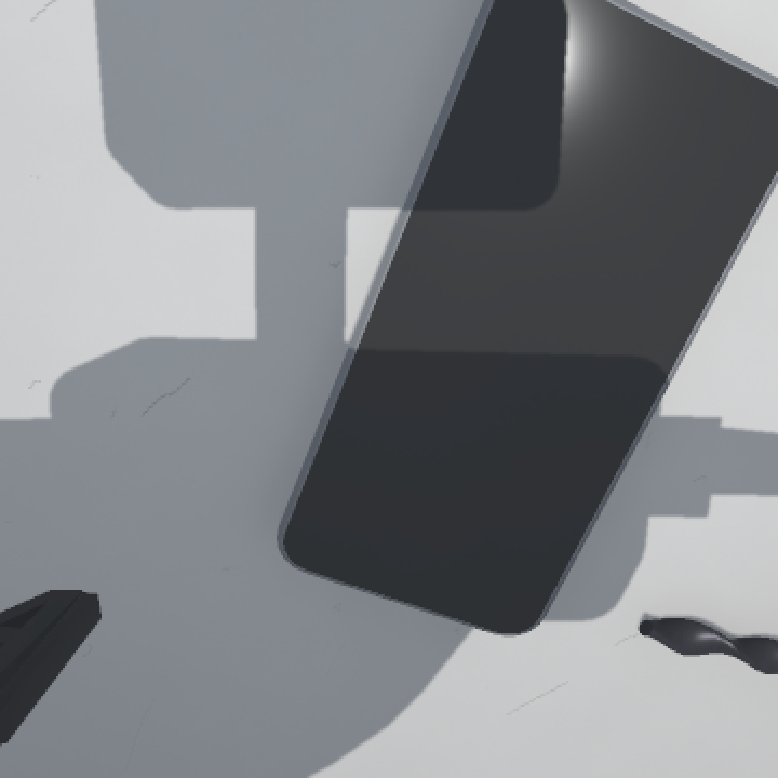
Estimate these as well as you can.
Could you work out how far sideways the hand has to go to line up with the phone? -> I'd say 0.9 cm right.
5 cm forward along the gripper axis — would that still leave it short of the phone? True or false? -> True
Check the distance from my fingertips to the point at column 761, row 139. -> Close to 12.3 cm.
